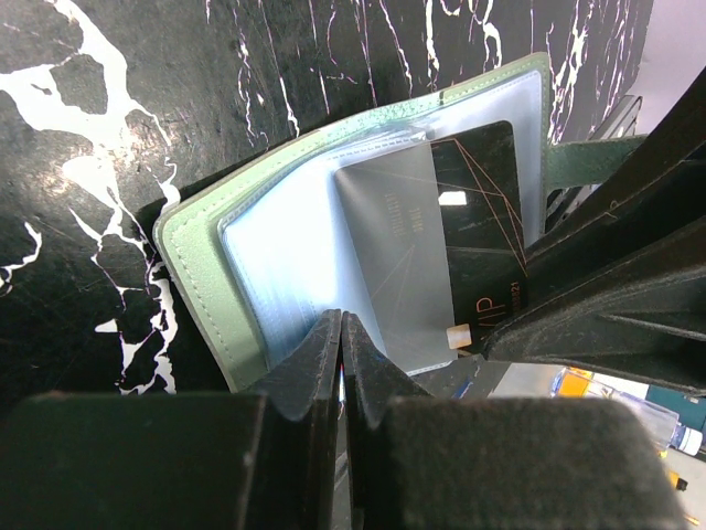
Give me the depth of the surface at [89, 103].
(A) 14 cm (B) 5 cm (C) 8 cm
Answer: (C)
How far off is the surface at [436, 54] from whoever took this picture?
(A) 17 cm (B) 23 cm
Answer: (A)
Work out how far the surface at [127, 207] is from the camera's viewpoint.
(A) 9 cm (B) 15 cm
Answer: (A)
